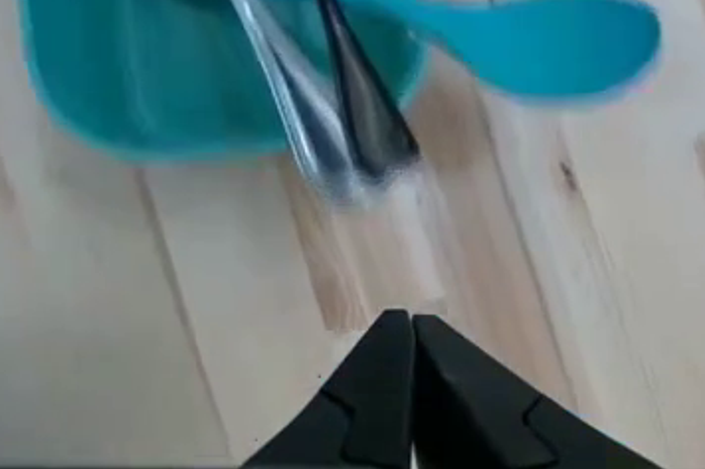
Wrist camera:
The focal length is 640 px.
> if the hand moves 2.3 inches straight ahead, does it still fall short of the teal tray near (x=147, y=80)
Answer yes or no.
yes
> For a straight-on approach to the teal tray, what lateral and vertical repositioning does the gripper need first, in inches?
left by 3.2 inches, up by 1.1 inches
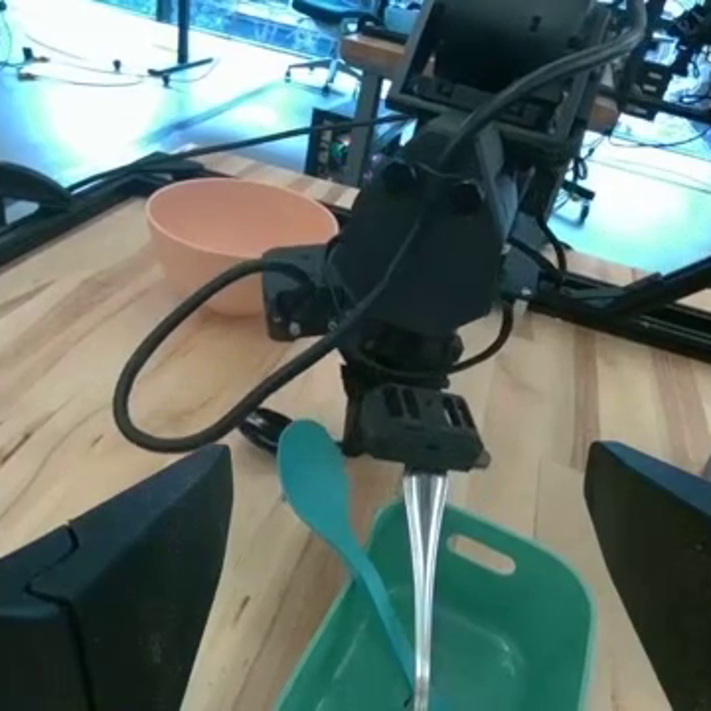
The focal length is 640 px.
> if the hand moves 16 inches straight ahead, does it still fall short of the teal spoon
Answer yes or no.
no
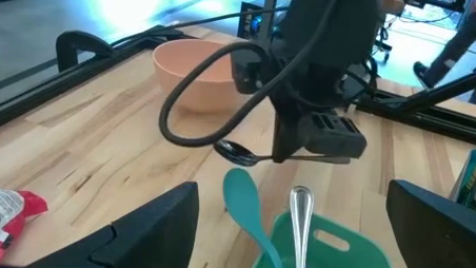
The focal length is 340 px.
> if the hand moves 3 inches straight ahead, does it still fall short of the teal spoon
Answer yes or no.
yes
